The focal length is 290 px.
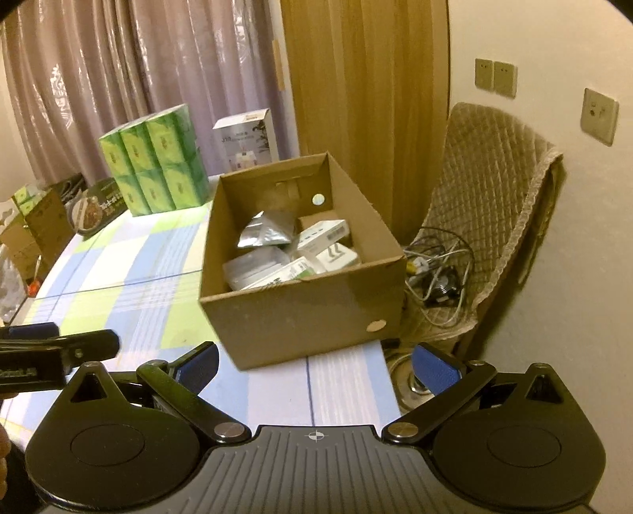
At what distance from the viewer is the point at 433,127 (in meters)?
0.826

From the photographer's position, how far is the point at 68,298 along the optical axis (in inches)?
19.49

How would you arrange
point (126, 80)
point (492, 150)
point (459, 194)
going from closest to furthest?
point (492, 150) → point (459, 194) → point (126, 80)

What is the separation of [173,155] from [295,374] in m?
0.566

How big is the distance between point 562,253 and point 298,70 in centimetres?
79.5

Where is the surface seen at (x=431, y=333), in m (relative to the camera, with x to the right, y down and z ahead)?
(0.304, 0.158, 0.725)

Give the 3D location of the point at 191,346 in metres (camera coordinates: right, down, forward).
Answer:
(-0.175, 0.104, 0.385)

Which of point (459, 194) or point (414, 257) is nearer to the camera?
point (459, 194)

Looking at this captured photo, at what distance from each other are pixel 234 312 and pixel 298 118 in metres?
0.679

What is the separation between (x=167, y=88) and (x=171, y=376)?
68.18 inches

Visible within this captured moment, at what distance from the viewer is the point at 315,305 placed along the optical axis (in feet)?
0.973

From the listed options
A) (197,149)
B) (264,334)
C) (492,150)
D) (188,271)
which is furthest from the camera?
(197,149)

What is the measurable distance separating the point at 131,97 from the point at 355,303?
168.5 cm

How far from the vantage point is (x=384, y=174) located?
36.27 inches

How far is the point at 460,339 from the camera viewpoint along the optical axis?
0.752 metres

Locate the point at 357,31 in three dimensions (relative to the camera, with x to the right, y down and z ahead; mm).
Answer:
(116, -661, 603)

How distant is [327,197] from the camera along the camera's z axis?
1.901ft

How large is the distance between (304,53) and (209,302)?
28.43 inches

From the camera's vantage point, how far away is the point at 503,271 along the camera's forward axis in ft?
1.927

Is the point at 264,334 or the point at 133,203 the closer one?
the point at 264,334

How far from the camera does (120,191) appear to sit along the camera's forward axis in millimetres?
663

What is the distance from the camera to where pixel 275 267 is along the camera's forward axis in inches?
15.27

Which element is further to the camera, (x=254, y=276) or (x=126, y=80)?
(x=126, y=80)
